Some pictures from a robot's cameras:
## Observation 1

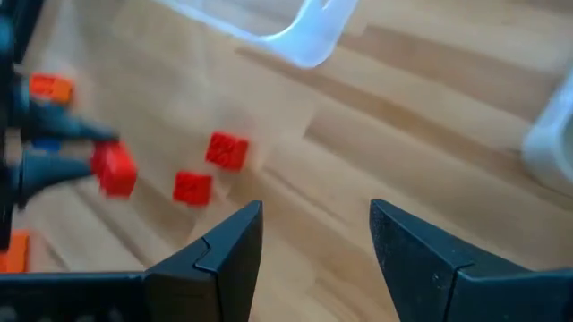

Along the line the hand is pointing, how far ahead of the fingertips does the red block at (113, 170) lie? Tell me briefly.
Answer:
About 13 cm along the axis.
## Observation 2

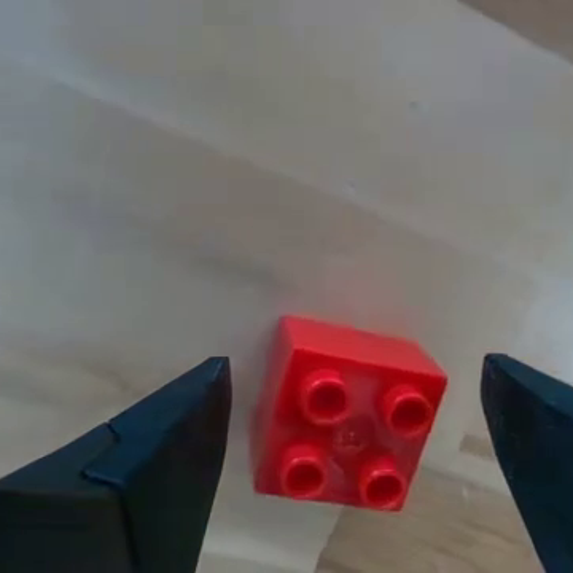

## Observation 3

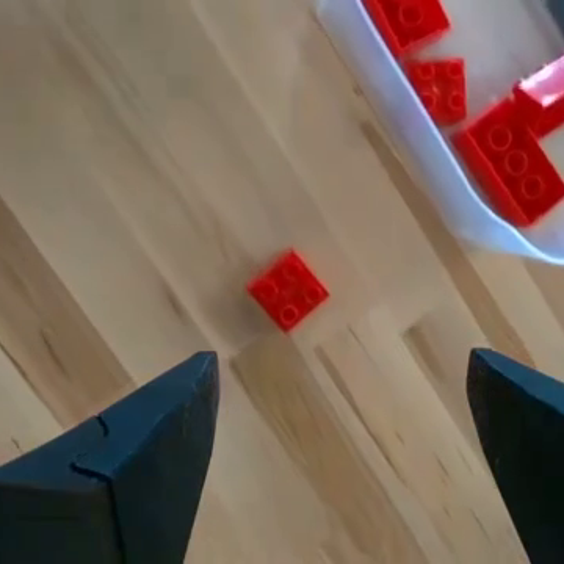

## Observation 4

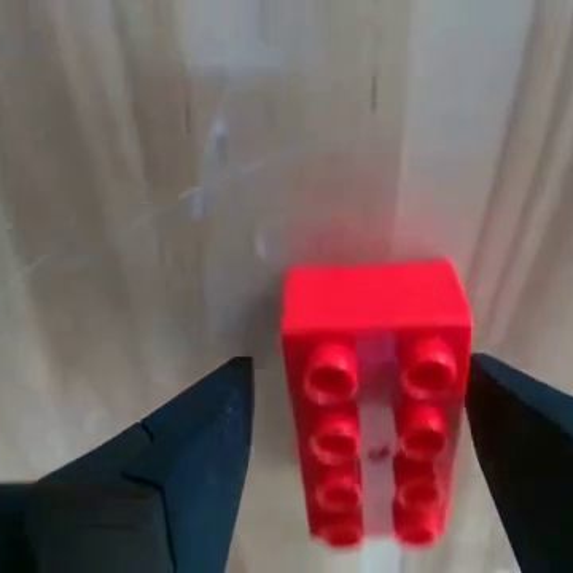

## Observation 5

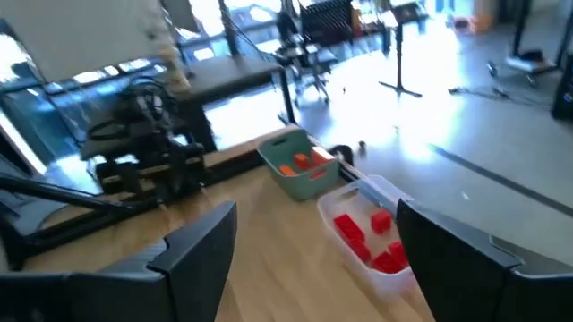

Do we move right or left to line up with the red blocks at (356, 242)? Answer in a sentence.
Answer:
Pretty sure it's right.
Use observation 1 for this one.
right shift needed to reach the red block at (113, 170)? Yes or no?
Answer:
No
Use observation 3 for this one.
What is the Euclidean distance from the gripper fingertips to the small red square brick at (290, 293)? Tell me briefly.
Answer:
About 16 cm from the small red square brick at (290, 293).
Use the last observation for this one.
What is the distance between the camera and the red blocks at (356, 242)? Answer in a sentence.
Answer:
It's roughly 49 cm from the lens.
